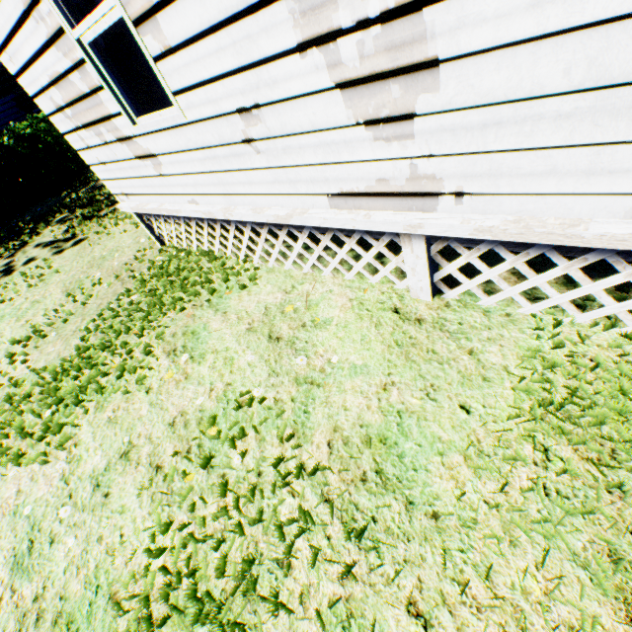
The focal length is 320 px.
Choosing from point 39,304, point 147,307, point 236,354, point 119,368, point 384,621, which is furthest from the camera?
point 39,304

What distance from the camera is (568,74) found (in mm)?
1342

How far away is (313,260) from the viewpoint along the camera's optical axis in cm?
356

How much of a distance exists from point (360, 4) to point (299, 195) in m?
1.37

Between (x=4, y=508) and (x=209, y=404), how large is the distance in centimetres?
195

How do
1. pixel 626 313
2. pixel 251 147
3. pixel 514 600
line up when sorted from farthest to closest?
pixel 251 147 > pixel 626 313 > pixel 514 600

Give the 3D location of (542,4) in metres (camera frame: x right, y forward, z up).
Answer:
(0.89, 1.24, 1.22)

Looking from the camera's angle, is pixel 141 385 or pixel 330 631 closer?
pixel 330 631

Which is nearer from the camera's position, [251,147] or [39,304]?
[251,147]

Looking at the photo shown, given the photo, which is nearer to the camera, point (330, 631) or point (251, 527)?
point (330, 631)

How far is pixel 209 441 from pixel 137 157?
348 cm

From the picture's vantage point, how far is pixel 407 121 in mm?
1840

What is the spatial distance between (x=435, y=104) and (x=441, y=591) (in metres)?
2.54

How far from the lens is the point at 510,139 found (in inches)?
64.1

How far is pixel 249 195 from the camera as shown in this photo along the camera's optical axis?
125 inches

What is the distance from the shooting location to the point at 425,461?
6.61ft

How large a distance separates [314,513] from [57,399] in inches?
123

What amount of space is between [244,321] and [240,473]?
1683 mm

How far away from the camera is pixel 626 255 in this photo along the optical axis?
182 centimetres

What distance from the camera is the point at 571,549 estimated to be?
152 cm

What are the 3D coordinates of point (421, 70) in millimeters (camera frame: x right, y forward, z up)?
(539, 1618, 1257)

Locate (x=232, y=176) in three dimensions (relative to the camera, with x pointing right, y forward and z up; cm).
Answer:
(-82, 311, 138)

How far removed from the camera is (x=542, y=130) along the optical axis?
1528mm
